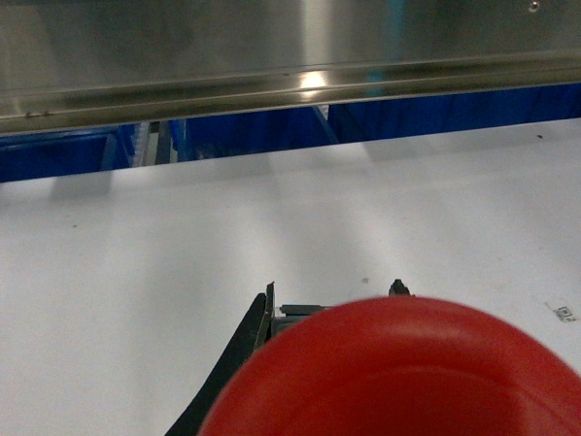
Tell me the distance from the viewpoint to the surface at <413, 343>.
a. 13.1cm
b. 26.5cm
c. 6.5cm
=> c
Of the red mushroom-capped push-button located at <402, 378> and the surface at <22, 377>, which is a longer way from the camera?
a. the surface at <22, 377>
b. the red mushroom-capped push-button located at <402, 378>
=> a
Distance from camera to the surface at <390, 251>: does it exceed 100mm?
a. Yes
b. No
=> a
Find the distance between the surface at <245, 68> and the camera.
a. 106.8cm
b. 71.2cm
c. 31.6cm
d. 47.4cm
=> c
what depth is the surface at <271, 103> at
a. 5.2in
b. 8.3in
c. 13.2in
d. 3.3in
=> c
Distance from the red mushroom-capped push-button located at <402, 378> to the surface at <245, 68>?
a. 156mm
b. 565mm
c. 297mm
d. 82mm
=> c
